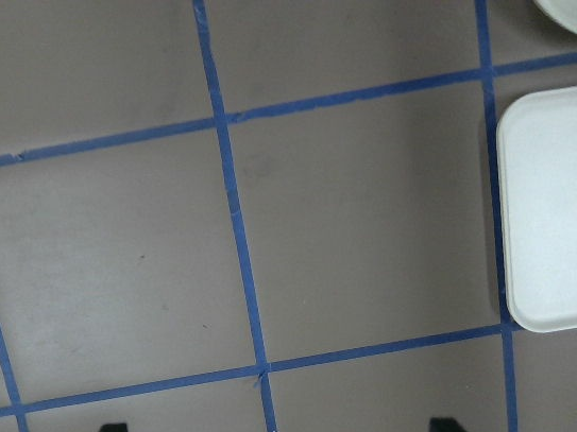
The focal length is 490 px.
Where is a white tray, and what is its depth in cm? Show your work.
Position in the image: (538, 126)
Edges: (537, 93), (537, 331)
Size in pixels = 331 - 93 = 238 px
Actual size ≈ 22.2 cm
Depth = focal length · actual size / size in pixels = 490 · 22.2 / 238 = 45.7 cm
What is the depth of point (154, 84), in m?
0.434
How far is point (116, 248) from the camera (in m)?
0.460
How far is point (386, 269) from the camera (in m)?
0.465
